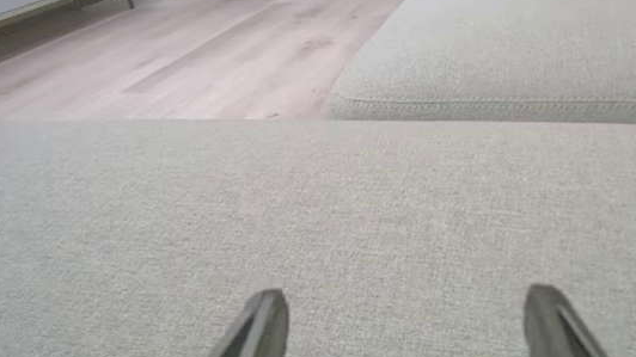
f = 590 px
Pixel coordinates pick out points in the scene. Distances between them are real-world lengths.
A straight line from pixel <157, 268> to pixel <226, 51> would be 2039 mm long.
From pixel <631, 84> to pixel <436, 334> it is 440 mm.
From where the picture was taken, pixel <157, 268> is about 295 mm away.
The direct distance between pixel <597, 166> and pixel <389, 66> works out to 362 mm.
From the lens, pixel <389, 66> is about 664 mm away.
